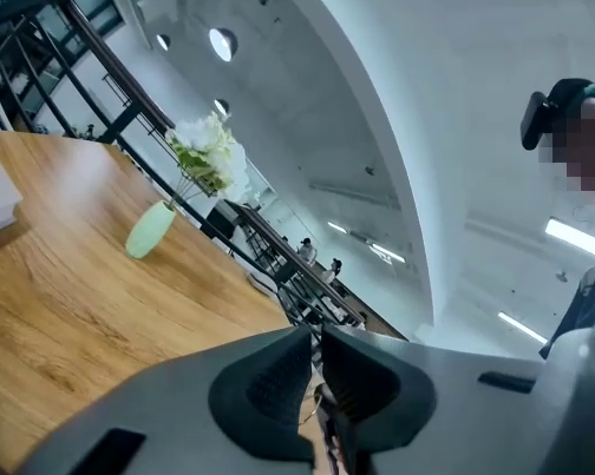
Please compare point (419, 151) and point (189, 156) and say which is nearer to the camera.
Point (189, 156)
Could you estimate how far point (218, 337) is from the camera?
~33.0 centimetres
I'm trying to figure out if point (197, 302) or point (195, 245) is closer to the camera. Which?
Point (197, 302)
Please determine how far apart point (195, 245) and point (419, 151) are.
~182.1 centimetres
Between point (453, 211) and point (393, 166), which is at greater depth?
Point (453, 211)
